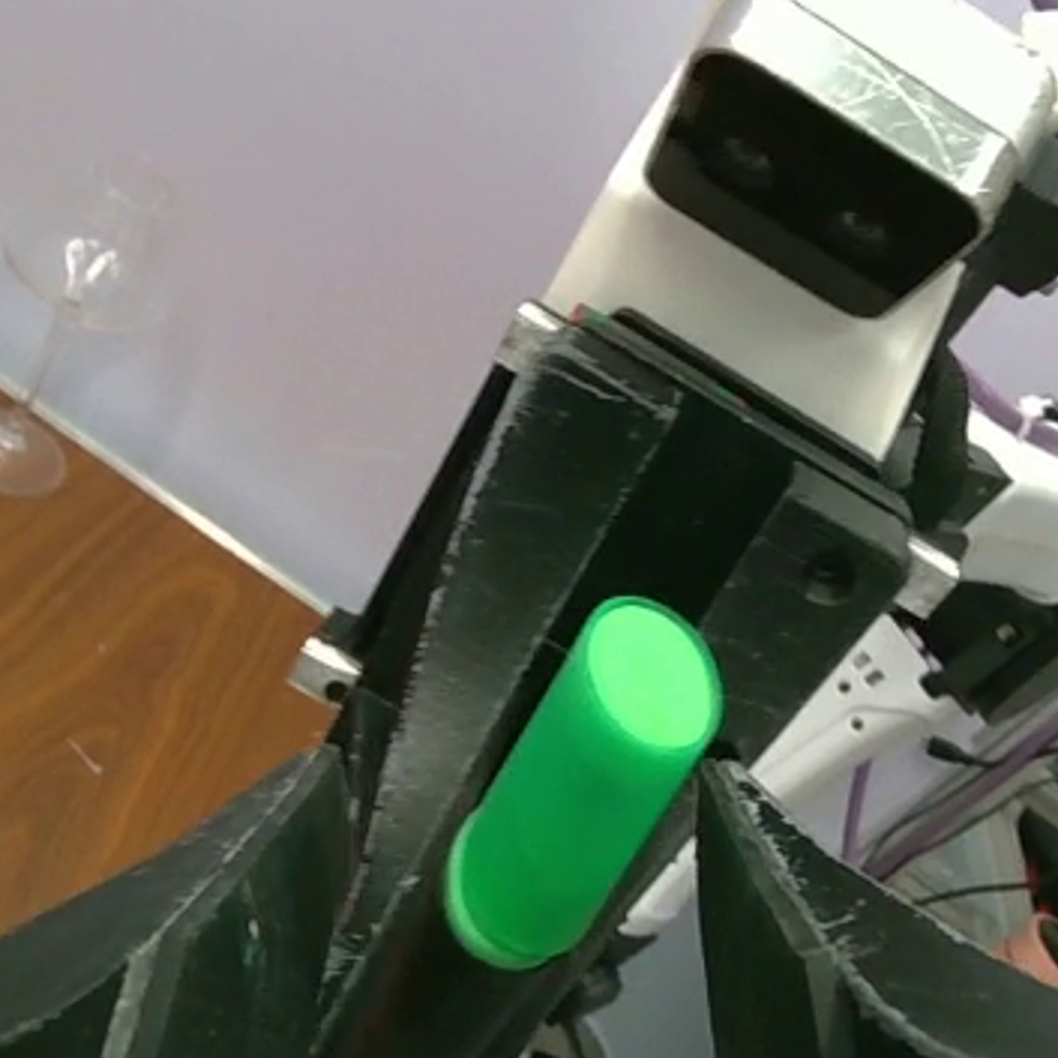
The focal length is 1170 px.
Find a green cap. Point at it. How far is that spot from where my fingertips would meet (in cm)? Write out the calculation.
Where the fingertips would meet: pixel (514, 778), depth ≈ 14.8 cm
Green cap: pixel (624, 723), depth ≈ 11.3 cm
Forward = object depth - fingertip depth = 11.3 - 14.8 = -3.5 cm
Right of the fingertips ≈ 1.3 cm
Down from the fingertips ≈ -1.1 cm
Distance = √(forward² + right² + down²) = √((-3.5)² + 1.3² + (-1.1)²) = 3.9 cm
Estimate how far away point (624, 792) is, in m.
0.116
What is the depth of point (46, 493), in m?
0.759
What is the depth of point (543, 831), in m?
0.121
